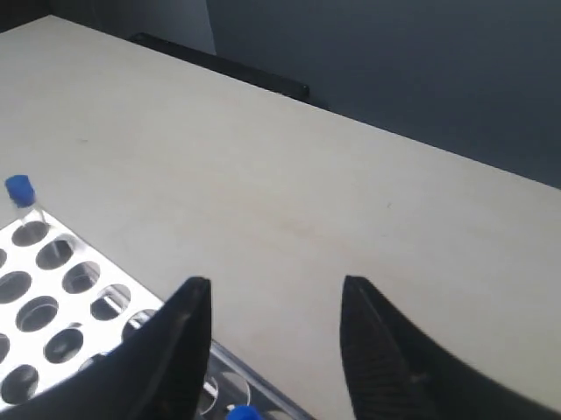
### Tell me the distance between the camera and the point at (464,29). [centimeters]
63.4

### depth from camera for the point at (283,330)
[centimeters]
29.6

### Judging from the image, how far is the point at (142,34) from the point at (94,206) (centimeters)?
92.8

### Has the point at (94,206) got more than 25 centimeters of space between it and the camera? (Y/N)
Y

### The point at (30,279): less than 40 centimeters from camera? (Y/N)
Y

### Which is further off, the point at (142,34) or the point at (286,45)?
point at (142,34)

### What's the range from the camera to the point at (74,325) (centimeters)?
21.2

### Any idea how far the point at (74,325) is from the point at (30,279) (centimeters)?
4.5

